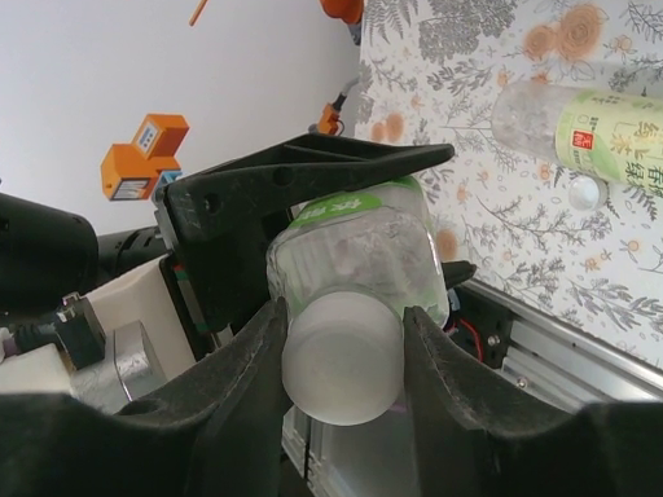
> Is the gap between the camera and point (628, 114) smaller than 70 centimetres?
yes
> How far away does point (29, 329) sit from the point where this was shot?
The camera is 15.6 centimetres from point (29, 329).
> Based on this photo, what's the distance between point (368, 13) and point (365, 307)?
Estimated: 67.2 centimetres.
